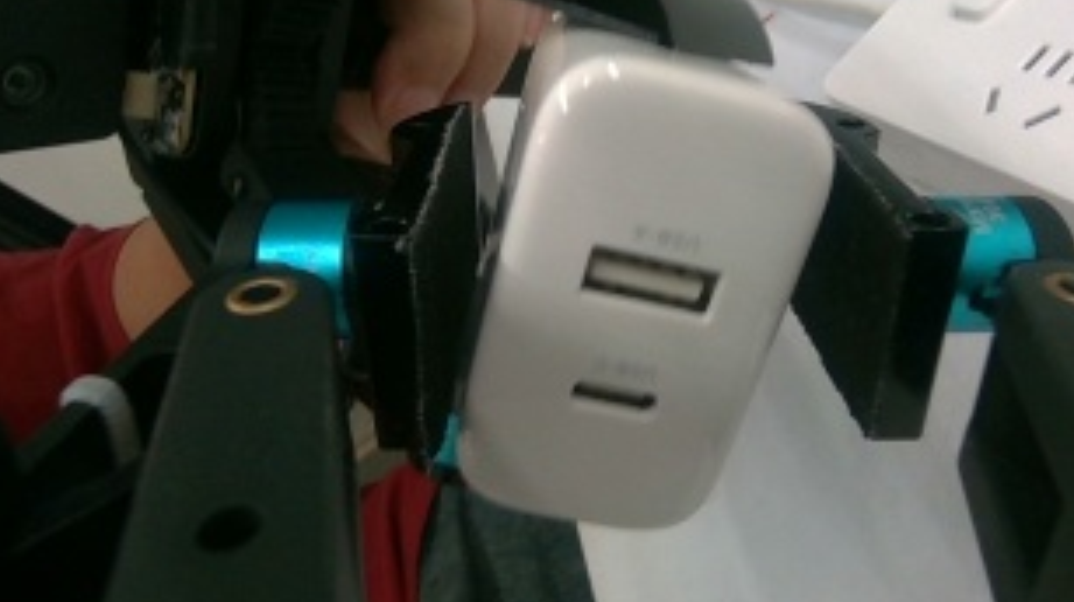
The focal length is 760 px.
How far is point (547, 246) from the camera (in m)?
0.08
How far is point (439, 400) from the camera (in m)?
0.09
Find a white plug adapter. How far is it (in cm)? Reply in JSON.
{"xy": [673, 162], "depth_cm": 8.2}
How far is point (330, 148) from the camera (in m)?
0.15
